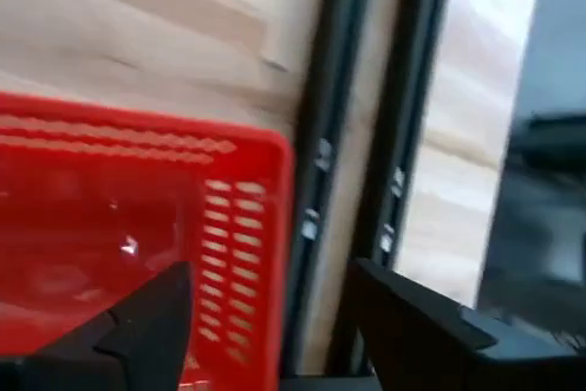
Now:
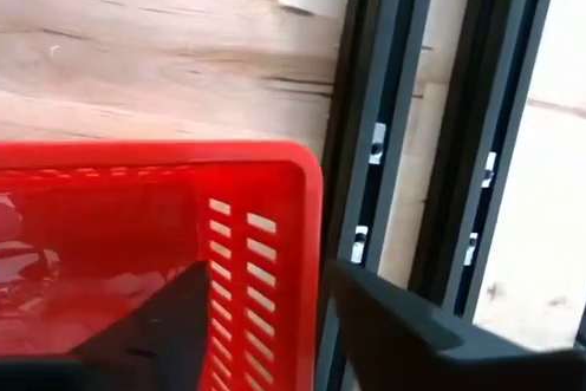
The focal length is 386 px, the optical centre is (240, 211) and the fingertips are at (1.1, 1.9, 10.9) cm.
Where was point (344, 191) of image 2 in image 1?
[302, 190]
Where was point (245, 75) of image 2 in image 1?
[239, 103]
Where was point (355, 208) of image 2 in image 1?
[309, 199]
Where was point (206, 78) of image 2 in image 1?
[214, 101]
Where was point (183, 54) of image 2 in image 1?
[199, 85]
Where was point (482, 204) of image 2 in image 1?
[395, 207]
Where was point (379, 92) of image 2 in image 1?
[325, 120]
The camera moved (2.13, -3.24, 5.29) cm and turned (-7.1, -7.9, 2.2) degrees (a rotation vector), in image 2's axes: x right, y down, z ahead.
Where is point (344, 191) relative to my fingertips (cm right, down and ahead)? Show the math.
Match in image 1: (302, 190)
Lens distortion: small
With the camera's turn undone = (302, 190) rotated by (7.1, 7.9, -2.2) degrees = (358, 136)
Shift in y = 136 - 191 = -55 px
Pixels from centre = 136 - 211 = -75 px
Depth = (focal length × move down - pixels from centre × move ahead) / shift = (386 × (-3.24) - (-75) × 5.29) / (-55) = (-1250.64 - (-396.75)) / (-55) = -853.89 / (-55) = 15.5 cm
Right of the camera = (x - centre x) × depth / focal length = (344 - 240) × 15.5 / 386 = 4.2 cm
Down from the camera = (y - centre y) × depth / focal length = (191 - 211) × 15.5 / 386 = -0.8 cm
From the fingertips = (right, down, depth) - fingertips = (4.2, -0.8, 15.5) - (1.1, 1.9, 10.9) = (3.1, -2.7, 4.6) cm
Would the fingertips close on that exact spot? no
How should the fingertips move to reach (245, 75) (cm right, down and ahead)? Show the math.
Match in image 1: (239, 103)
Lens distortion: small
With the camera's turn undone = (239, 103) rotated by (7.1, 7.9, -2.2) degrees = (288, 47)
Shift in x = 288 - 245 = 43 px
Pixels from centre = 288 - 240 = 48 px
Depth = (focal length × move right - pixels from centre × move ahead) / shift = (386 × 2.13 - 48 × 5.29) / 43 = (822.18 - 253.92) / 43 = 568.26 / 43 = 13.2 cm
Right of the camera = (x - centre x) × depth / focal length = (245 - 240) × 13.2 / 386 = 0.2 cm
Down from the camera = (y - centre y) × depth / focal length = (75 - 211) × 13.2 / 386 = -4.7 cm
From the fingertips = (right, down, depth) - fingertips = (0.2, -4.7, 13.2) - (1.1, 1.9, 10.9) = (-0.9, -6.6, 2.3) cm
Would the fingertips close on that exact spot? no
